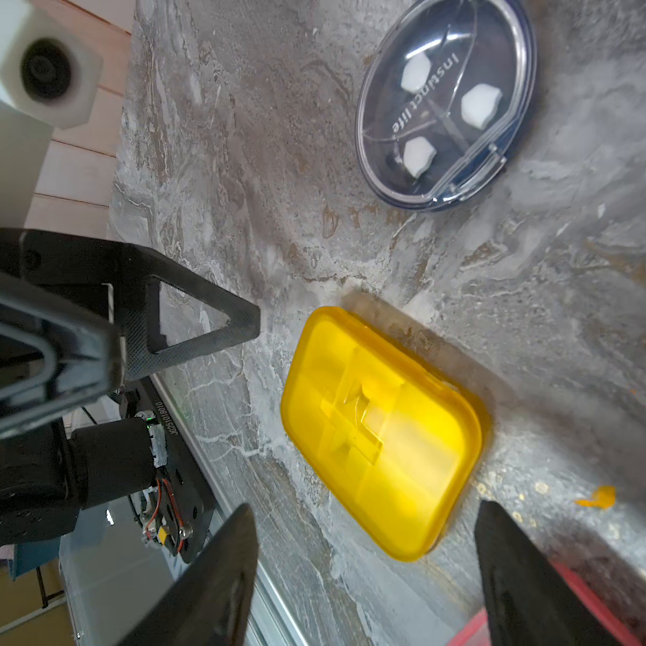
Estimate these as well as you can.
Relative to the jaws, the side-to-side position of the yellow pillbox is 3 millimetres to the right.
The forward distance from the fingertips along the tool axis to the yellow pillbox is 51 millimetres.
